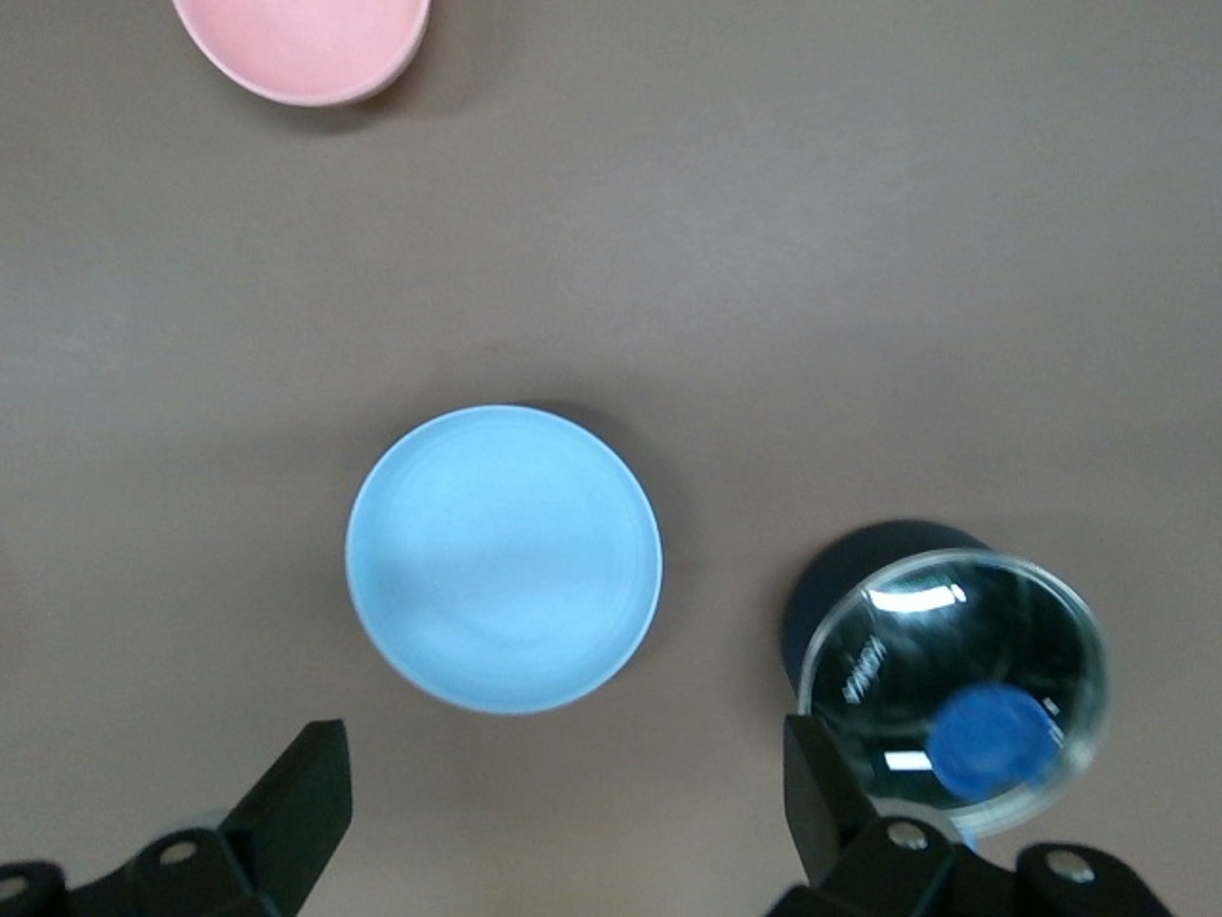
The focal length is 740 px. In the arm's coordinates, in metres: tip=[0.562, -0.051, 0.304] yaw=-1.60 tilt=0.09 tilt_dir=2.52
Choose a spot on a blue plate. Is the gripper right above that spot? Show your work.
Blue plate: at (505, 558)
Spot straight below the gripper: (616, 468)
Offset right in the image ~ -0.074 m
Offset up in the image ~ -0.062 m
Image right, in the arm's axes = (cos(yaw), sin(yaw)) = (cos(-1.60), sin(-1.60)) = (-0.029, -1.000)
Image up, in the arm's axes = (-sin(yaw), cos(yaw)) = (1.000, -0.029)
Move = offset right * image right + offset up * image up = -0.074 * (-0.029, -1.000) + (-0.062) * (1.000, -0.029) = (-0.060, 0.076) m
Goal = tip + move = (0.562, -0.051) + (-0.060, 0.076) = (0.502, 0.025) m
Length of the move = sqrt((-0.060)**2 + 0.076**2) = 0.097 m
Lined up (within 0.02 m)? 0.097 >= 0.02, so no
